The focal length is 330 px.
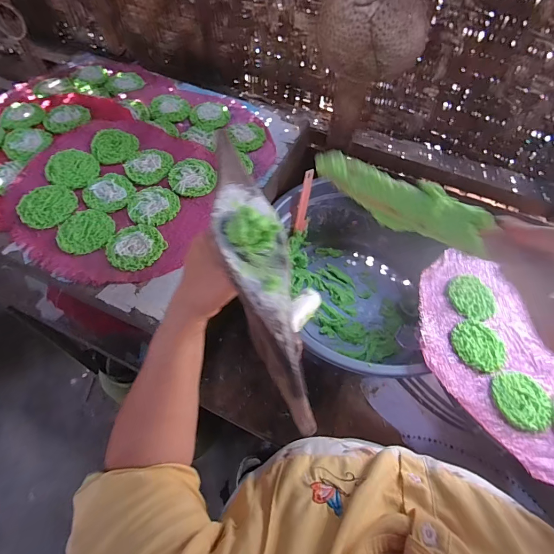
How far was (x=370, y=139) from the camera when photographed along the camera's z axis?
2.690 ft

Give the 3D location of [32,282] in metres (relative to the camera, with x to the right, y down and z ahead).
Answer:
(-0.513, 0.012, 0.693)

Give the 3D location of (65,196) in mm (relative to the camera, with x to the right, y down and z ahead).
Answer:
(-337, -129, 525)

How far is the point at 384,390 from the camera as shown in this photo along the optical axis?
64.5 cm

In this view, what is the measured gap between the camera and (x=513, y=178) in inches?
30.04

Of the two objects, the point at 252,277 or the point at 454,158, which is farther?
the point at 454,158

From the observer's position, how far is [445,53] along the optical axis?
0.681 m

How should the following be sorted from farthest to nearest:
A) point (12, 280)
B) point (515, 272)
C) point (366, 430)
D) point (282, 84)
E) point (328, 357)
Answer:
point (282, 84) > point (12, 280) > point (366, 430) > point (328, 357) > point (515, 272)

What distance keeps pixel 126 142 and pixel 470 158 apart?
30.41 inches

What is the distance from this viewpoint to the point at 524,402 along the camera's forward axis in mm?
465

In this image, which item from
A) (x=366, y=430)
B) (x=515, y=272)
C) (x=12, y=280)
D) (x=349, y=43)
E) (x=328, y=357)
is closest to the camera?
(x=515, y=272)

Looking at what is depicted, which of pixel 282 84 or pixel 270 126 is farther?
pixel 282 84

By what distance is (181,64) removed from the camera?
0.922 metres

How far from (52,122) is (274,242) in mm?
592

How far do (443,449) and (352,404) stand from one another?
166 mm

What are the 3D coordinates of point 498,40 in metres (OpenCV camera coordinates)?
(0.422, -0.450, 0.633)

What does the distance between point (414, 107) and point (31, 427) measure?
5.179ft

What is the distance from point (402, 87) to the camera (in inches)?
30.13

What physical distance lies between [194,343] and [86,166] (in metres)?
0.427

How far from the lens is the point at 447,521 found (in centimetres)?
27.6

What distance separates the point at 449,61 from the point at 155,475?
0.870m

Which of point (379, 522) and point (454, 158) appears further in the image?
point (454, 158)

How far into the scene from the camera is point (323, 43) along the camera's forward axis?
0.585 meters
